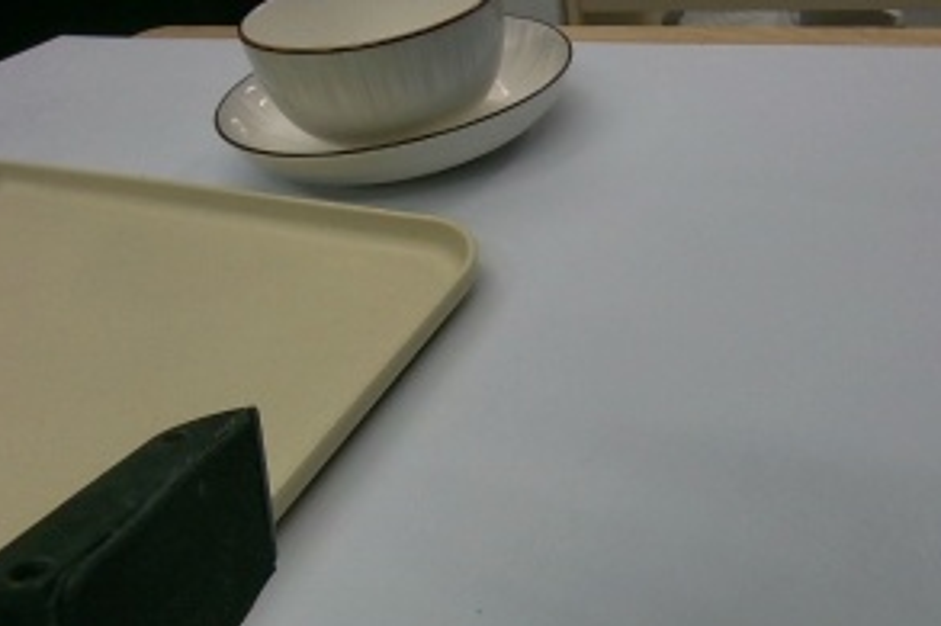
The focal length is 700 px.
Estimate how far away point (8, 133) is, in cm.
44.7
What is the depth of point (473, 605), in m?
0.164
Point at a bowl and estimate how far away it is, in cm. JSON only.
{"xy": [367, 65], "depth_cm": 26.7}
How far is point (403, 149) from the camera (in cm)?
28.3
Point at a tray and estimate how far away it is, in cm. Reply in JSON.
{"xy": [97, 306], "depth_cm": 27.8}
